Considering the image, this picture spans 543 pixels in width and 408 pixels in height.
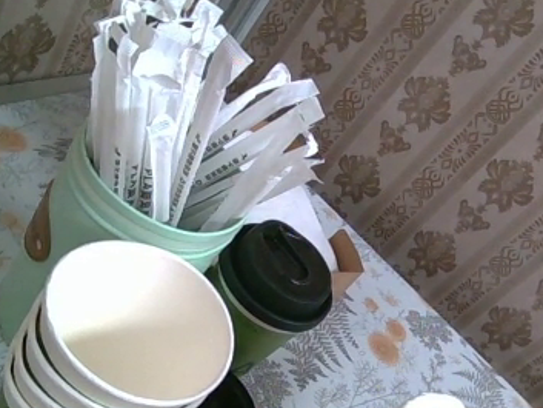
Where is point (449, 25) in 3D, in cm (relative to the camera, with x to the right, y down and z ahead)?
(20.4, -20.4, 68.4)

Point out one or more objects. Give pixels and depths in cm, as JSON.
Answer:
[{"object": "black lid", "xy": [271, 296], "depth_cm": 39.1}]

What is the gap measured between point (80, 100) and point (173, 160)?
1.145 ft

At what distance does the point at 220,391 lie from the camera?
0.43 m

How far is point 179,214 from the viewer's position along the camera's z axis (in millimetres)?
343

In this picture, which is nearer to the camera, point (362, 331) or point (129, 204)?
point (129, 204)

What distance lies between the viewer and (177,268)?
1.022 feet

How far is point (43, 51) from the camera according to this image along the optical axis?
61.8 cm

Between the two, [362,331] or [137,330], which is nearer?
[137,330]

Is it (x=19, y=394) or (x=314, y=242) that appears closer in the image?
(x=19, y=394)

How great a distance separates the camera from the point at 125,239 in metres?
0.33

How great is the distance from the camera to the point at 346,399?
0.53 m

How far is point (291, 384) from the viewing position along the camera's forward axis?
1.673 feet

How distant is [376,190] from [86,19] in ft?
1.27

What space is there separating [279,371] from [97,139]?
0.28 m

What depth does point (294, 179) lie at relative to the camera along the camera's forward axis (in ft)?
1.12

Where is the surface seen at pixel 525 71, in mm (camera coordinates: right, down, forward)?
(285, -150, 655)

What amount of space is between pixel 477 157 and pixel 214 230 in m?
0.45
